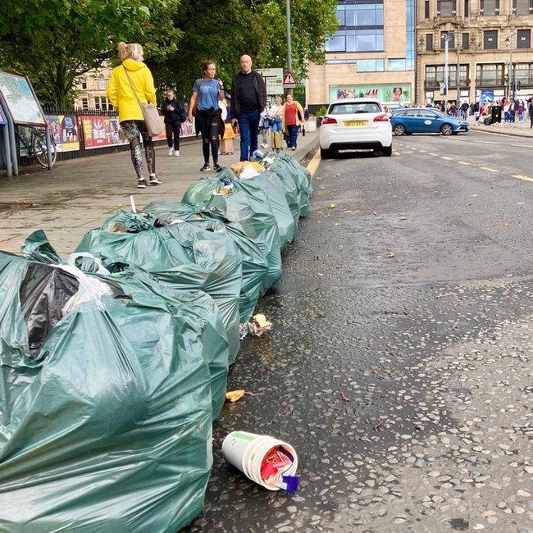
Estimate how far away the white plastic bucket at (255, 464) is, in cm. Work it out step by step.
Edges: (221, 449), (297, 475)
True size ~ 25.8 cm
Size in pixels = sqrt((297 - 221)**2 + (475 - 449)**2) = 80 px
Focal length ~ 680 px
Distance = focal length * true size / size in pixels = 680 * 25.8 / 80 = 219.3 cm
